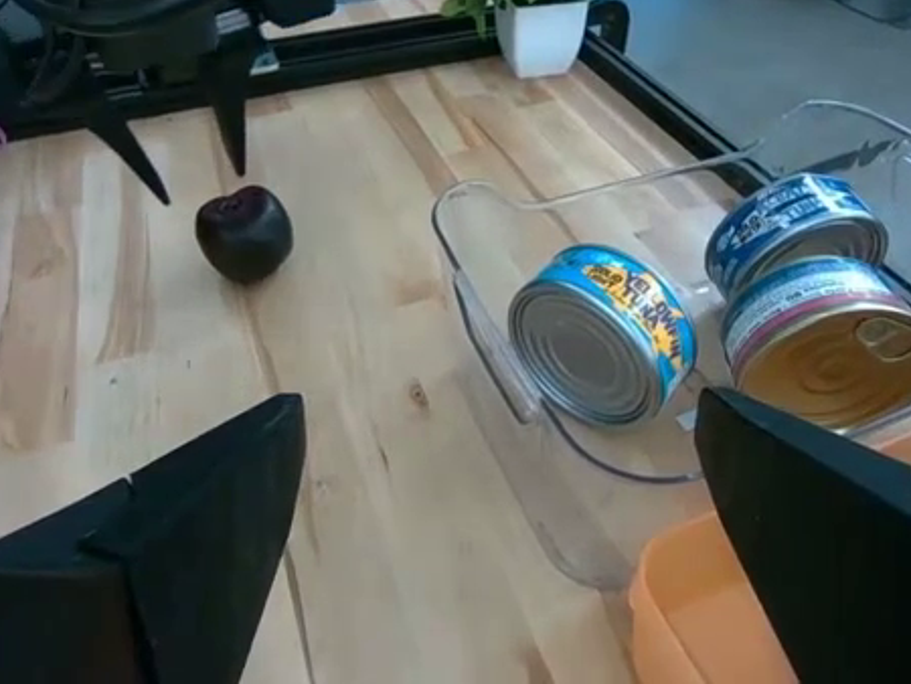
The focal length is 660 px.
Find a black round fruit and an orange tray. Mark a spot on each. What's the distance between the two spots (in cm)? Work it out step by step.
Black round fruit: pixel (243, 221), depth ≈ 38.1 cm
Orange tray: pixel (703, 632), depth ≈ 26.1 cm
Gap in the image plane ≈ 28.6 cm
Depth gap = 38.1 − 26.1 = 12.0 cm
Total distance = √(gap in the image plane² + depth gap²) = √(28.6² + 12.0²) = 31.0 cm
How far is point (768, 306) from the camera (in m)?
0.293
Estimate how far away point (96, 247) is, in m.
0.436
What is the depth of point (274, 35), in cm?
63.4
